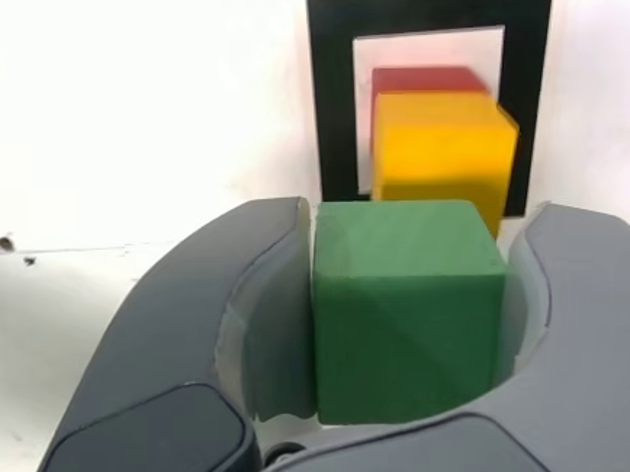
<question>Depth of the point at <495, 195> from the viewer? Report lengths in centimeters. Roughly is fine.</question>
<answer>18 cm</answer>
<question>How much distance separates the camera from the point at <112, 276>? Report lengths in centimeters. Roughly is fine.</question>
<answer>30 cm</answer>
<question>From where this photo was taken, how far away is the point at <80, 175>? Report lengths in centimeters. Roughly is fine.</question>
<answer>27 cm</answer>
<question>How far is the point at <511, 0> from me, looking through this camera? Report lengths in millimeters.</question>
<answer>229 mm</answer>
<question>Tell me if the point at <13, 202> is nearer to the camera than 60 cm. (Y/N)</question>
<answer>Y</answer>
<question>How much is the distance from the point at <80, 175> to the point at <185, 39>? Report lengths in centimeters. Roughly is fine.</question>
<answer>8 cm</answer>
